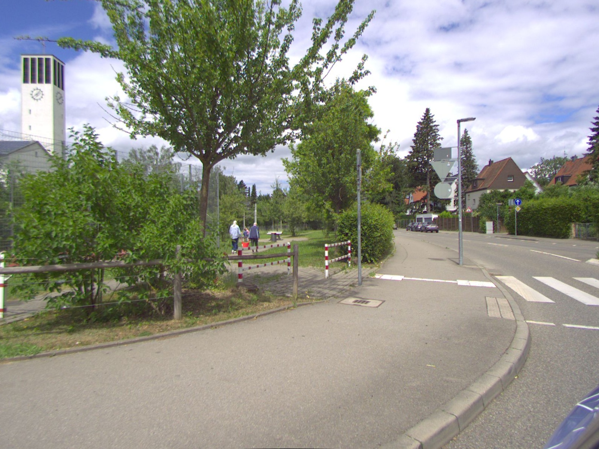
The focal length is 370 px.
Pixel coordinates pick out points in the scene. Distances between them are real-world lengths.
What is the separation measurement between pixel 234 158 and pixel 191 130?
1.72 m

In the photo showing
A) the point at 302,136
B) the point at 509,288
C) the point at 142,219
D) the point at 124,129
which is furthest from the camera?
the point at 509,288

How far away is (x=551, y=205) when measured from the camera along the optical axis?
1239 inches

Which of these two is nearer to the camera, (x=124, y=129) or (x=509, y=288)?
(x=124, y=129)

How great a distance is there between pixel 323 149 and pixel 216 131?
30.8 feet

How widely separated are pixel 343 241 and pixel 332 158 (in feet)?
15.6

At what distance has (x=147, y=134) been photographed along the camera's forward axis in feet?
22.9

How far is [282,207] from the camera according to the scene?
49975 mm

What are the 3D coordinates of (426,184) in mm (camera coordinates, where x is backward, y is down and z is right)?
(-80336, -8262, 27211)

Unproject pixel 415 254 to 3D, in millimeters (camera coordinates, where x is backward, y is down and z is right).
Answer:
(-16421, 1274, 5067)

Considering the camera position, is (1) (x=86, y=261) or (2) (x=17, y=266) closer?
(2) (x=17, y=266)

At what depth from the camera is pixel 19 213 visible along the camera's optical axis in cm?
434

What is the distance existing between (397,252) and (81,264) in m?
15.1

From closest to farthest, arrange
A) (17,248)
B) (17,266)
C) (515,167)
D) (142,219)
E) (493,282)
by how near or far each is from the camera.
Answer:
(17,266), (17,248), (142,219), (493,282), (515,167)

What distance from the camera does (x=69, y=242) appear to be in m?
4.23

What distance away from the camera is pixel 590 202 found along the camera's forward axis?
29.8 m

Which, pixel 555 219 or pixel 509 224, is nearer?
pixel 555 219

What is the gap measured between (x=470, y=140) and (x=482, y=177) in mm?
13363

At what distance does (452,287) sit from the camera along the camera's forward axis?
8.95 m

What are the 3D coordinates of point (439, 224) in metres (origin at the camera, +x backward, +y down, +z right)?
(-63.20, 0.02, 23.56)

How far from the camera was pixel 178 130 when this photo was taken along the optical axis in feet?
24.3

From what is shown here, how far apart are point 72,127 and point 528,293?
30.2 ft

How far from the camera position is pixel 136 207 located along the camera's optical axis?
5.18 m
